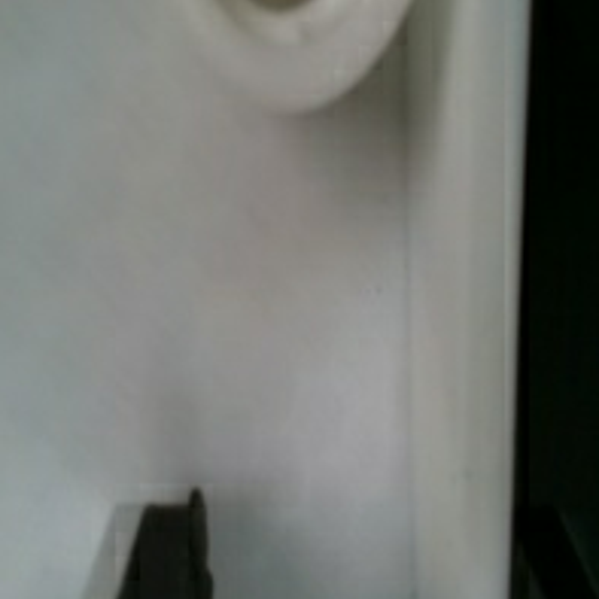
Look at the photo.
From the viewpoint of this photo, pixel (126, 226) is 12 cm away.
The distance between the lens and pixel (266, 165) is 11 cm.
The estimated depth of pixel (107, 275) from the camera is 12 cm.
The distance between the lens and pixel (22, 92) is 11 cm.
